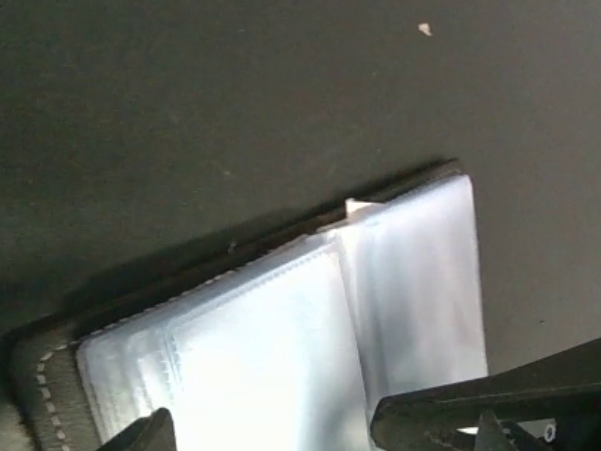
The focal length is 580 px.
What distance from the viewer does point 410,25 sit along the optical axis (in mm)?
187

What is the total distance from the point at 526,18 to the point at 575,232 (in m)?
0.119

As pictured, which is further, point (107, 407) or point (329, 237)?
point (329, 237)

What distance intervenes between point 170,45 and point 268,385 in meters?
0.078

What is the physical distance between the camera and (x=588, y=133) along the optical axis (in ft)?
1.018

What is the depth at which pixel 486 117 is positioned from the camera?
226 millimetres

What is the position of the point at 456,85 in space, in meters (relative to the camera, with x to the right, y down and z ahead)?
(0.056, -0.051, 0.210)

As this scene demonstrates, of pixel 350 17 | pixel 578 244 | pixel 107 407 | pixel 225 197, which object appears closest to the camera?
pixel 107 407

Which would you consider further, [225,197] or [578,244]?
[578,244]

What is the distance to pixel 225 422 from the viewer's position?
0.126 metres

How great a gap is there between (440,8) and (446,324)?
10.7 centimetres

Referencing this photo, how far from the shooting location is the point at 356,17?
0.551 ft

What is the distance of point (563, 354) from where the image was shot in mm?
153

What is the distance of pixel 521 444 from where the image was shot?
0.077 m

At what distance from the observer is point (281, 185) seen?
0.150 meters

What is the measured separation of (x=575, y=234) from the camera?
30.4 cm

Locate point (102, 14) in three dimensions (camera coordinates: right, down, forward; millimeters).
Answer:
(-38, -41, 114)

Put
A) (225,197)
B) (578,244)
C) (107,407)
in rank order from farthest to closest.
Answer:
(578,244) → (225,197) → (107,407)

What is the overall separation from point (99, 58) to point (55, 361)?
0.191 ft

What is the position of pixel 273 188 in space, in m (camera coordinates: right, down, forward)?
(-0.007, -0.009, 0.148)

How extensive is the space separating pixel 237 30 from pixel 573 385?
0.121m

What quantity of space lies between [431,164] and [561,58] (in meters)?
0.129
